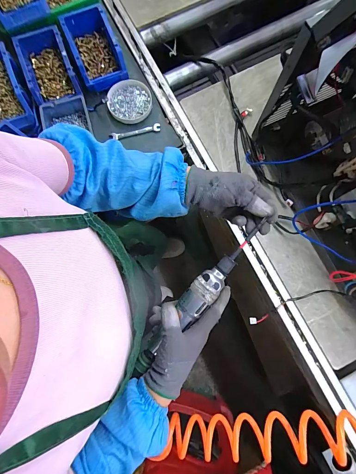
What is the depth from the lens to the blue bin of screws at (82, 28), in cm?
61.6
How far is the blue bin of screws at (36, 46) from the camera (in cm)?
59.4
